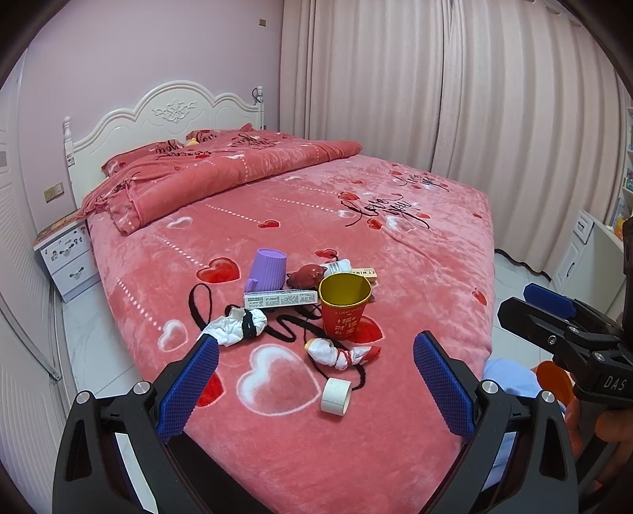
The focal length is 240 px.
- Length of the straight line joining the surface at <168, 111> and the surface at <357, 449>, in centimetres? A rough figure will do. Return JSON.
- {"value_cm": 219}
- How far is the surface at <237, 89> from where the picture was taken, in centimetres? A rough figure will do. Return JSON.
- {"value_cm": 173}
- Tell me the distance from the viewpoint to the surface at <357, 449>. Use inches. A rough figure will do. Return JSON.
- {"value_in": 8}
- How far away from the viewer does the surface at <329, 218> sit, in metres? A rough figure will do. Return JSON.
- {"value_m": 0.69}
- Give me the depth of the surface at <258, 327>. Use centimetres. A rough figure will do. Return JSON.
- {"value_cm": 32}
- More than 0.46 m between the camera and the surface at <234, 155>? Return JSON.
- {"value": true}
